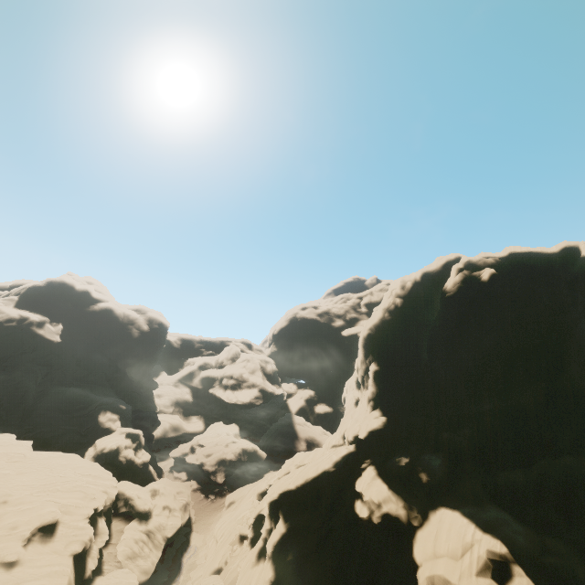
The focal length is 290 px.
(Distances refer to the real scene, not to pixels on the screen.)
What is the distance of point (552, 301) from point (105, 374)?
79.1m

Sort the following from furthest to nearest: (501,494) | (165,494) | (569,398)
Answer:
(165,494) → (569,398) → (501,494)

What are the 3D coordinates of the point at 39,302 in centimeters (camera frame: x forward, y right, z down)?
(6262, -5411, 205)

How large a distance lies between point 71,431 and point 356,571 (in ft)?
162

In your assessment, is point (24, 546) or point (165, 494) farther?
point (165, 494)

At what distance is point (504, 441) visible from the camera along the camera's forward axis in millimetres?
28531

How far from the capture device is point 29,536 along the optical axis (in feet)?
87.0

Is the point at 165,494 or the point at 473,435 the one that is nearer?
the point at 473,435

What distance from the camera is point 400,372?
108 feet

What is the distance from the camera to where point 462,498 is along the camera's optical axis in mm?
25344

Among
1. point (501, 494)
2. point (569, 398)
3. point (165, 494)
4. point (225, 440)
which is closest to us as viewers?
point (501, 494)

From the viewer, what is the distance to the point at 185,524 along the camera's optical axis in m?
44.1

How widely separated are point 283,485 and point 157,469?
3503cm

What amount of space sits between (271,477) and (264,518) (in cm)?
497

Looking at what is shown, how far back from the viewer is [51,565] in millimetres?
25359

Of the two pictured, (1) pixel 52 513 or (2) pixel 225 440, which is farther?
(2) pixel 225 440

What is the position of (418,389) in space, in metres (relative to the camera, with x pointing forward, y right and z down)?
(32.41, 13.92, 10.79)

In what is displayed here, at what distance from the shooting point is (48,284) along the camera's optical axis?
65500 mm

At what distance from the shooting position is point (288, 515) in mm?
28797

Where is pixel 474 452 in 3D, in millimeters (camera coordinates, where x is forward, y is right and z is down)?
(29125, 18158, 15973)

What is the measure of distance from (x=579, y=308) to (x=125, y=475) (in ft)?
219

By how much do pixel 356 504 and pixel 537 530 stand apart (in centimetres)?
1367

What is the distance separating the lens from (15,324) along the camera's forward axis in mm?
52906
